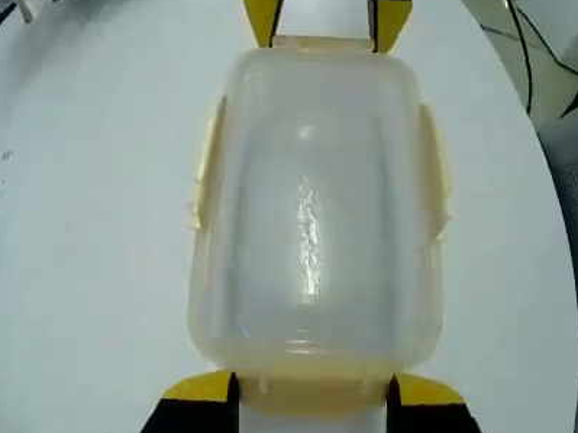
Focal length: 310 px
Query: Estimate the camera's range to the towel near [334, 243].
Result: Towel not found.
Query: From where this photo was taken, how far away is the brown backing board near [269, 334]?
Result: Not in view.
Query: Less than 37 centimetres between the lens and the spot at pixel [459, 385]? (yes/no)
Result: Yes.
